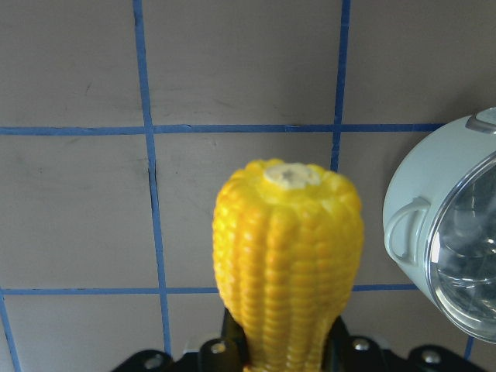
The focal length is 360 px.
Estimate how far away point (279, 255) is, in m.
0.10
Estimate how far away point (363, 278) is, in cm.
53.0
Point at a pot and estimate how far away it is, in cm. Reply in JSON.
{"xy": [439, 201], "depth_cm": 35.8}
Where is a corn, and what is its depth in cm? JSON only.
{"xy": [288, 225], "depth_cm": 10.1}
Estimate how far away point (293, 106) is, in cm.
45.0
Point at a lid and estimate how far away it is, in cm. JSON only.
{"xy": [473, 232], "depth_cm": 44.5}
